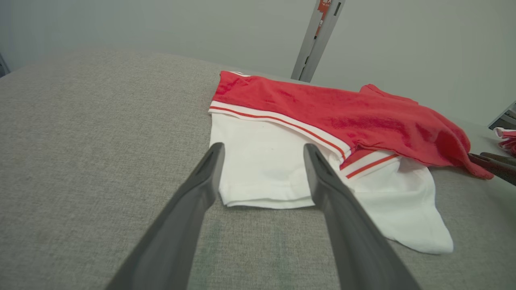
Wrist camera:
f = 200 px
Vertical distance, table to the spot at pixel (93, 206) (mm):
0
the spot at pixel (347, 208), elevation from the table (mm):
95
